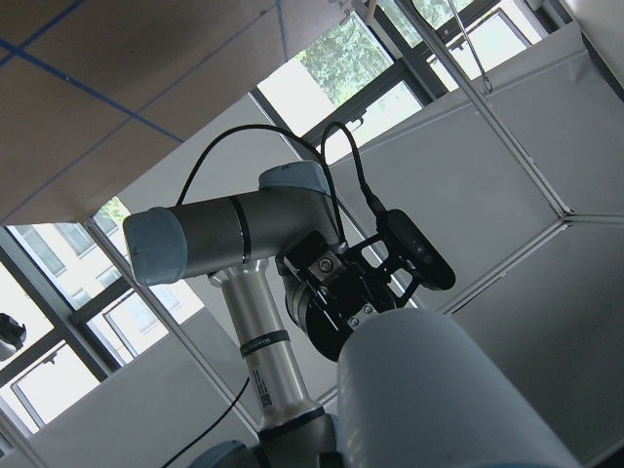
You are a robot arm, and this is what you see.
Operator: Tell me how far into the scene point (481, 113) sits, measured from the camera. Use centimetres. A rough figure will do.
Robot: 141
Operator: How far does point (405, 257) lie from the point of view of this shot? Use centimetres. A rough figure will do.
Robot: 47
Operator: Tell me the distance from the camera to point (526, 227). Use centimetres. A rough figure will do.
Robot: 150
Operator: Give me the range from the camera to point (230, 263). Use centimetres. A rough figure will do.
Robot: 50
Operator: Please identify which of point (489, 259) and point (400, 435) is nearest the camera.
Robot: point (400, 435)
Operator: From this vantage point, how far off is point (447, 284)? Use centimetres. A rough figure will do.
Robot: 45
